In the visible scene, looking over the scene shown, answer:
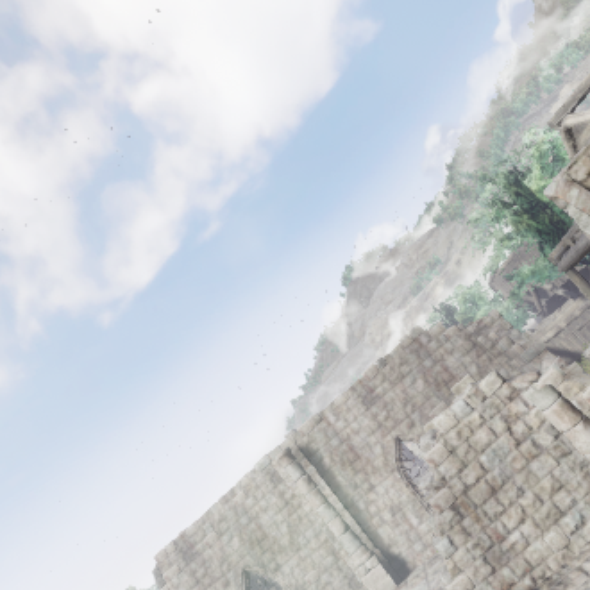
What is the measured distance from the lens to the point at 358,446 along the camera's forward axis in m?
23.4

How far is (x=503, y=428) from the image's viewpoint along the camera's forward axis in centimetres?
1367

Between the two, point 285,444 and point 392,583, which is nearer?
point 392,583

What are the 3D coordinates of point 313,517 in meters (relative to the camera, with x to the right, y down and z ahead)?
(0.68, 8.98, 22.77)

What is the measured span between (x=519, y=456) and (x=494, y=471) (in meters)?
0.66

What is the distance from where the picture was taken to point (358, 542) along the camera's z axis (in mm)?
22181

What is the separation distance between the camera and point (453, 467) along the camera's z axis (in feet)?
44.8

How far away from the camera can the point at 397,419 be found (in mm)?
23363

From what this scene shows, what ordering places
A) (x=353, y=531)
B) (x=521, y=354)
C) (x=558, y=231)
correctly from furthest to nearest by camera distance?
(x=558, y=231) > (x=353, y=531) > (x=521, y=354)

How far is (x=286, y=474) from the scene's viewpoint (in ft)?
76.3

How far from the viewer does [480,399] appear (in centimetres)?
1390

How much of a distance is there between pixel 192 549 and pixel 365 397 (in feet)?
31.9

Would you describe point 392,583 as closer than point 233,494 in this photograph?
Yes

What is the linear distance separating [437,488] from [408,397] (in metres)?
9.96

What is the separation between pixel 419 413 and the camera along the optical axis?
916 inches

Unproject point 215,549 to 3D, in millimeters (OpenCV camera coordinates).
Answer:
(-3386, 10687, 23380)

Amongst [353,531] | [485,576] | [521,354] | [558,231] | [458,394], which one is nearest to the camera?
[485,576]

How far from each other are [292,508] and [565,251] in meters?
15.1

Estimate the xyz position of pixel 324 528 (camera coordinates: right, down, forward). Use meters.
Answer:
(1.10, 9.35, 22.63)

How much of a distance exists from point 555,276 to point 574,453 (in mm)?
22747

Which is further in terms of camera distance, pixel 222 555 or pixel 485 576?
pixel 222 555

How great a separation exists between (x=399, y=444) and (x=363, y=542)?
13.3 feet

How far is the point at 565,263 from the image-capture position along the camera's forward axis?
2304cm
